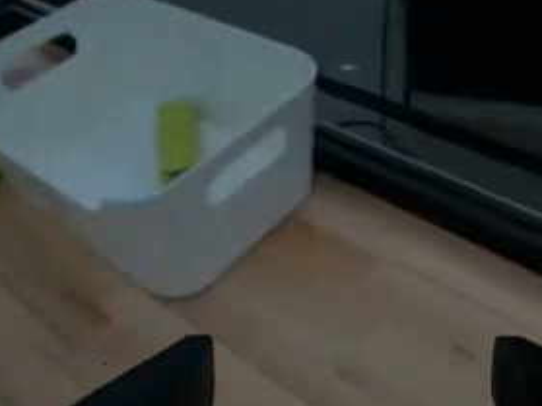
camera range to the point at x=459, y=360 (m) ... 0.29
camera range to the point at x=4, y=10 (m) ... 0.59
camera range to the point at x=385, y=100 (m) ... 1.97
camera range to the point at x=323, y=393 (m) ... 0.29
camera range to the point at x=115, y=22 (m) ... 0.44
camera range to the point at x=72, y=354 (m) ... 0.32
